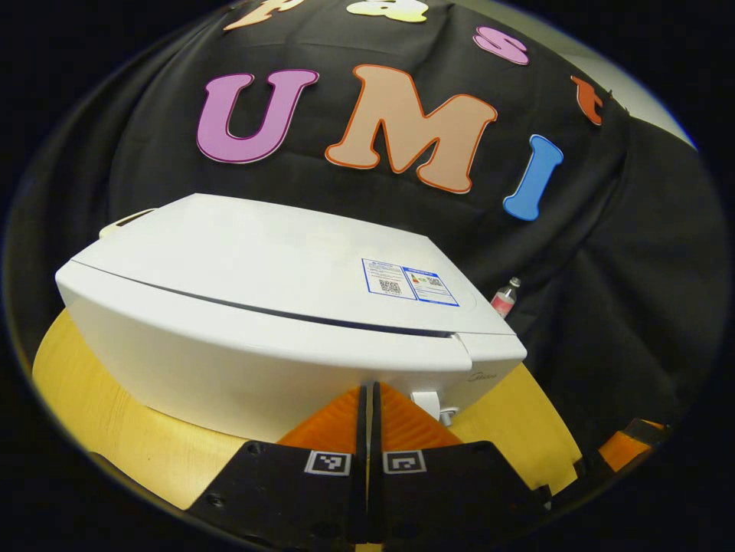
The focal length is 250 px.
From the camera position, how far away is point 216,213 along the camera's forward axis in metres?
0.23

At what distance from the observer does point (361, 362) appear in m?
0.12

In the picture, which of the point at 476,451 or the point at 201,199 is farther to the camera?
the point at 201,199

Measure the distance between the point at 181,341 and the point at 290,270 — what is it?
0.10 meters

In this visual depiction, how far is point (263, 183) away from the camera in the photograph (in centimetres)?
49.6

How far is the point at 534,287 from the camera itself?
0.70 meters

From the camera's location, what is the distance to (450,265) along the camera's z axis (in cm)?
27.6

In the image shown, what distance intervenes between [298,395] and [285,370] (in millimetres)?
34

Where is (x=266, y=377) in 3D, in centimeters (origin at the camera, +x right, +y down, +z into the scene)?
(-5.9, 6.7, 12.2)

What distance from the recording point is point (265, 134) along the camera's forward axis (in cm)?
42.9

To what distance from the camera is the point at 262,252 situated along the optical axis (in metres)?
0.18

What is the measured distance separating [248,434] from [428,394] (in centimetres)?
20.4

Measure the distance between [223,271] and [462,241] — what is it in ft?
1.91

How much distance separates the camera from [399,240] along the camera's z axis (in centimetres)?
30.6

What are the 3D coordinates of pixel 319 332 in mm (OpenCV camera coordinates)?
(-26, 35, 129)

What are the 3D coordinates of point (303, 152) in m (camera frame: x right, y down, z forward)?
(-0.139, -0.308, 0.460)

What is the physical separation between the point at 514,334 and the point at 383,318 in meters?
0.12

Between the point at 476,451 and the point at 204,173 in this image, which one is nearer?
the point at 476,451

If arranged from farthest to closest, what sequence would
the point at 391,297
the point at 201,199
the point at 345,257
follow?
the point at 201,199
the point at 345,257
the point at 391,297

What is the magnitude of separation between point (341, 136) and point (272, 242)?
1.273ft

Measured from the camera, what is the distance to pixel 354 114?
1.350ft

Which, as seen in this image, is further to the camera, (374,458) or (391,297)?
(391,297)

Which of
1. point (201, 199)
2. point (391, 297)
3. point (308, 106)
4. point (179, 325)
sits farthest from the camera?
point (308, 106)
